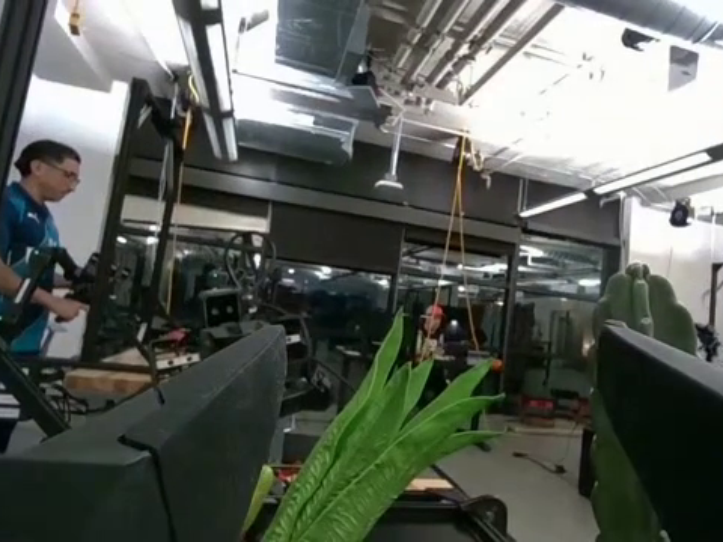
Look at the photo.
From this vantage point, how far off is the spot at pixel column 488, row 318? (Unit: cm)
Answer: 486.4 cm
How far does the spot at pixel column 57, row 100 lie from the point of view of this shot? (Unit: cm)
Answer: 362.4 cm
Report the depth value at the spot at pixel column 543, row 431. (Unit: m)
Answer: 4.791 m
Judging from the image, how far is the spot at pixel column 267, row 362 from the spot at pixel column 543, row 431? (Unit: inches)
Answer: 208.6 in
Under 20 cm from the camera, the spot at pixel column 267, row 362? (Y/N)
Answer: Y
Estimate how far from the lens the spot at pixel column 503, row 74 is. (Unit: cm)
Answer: 334.6 cm
